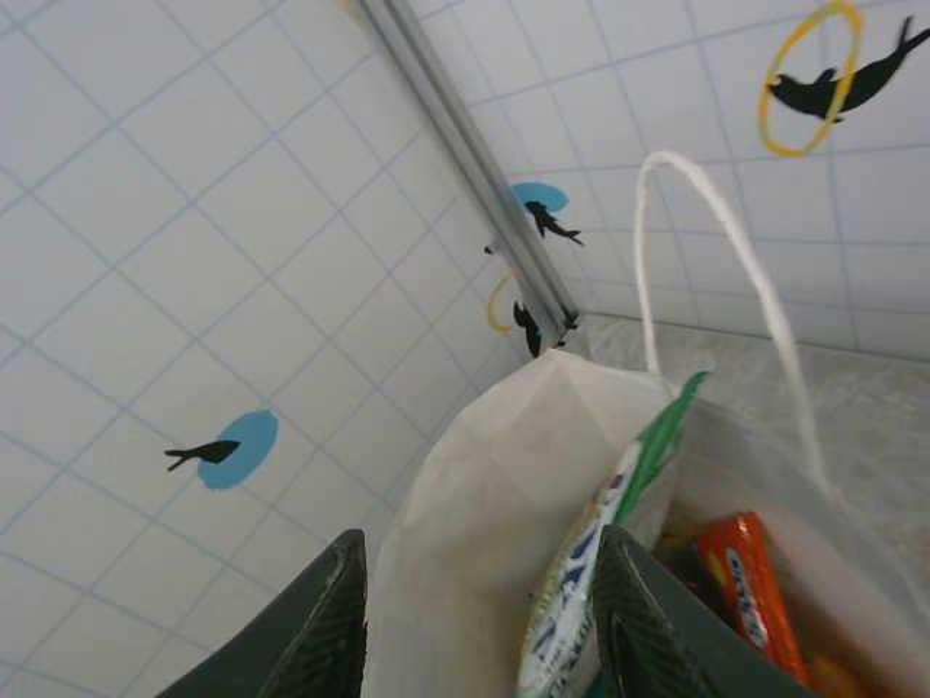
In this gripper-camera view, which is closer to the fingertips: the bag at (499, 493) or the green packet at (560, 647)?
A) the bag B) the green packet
B) the green packet
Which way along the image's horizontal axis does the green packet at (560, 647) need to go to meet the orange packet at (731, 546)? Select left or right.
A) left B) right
B) right
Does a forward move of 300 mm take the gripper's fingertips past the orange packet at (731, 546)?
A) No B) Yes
B) Yes
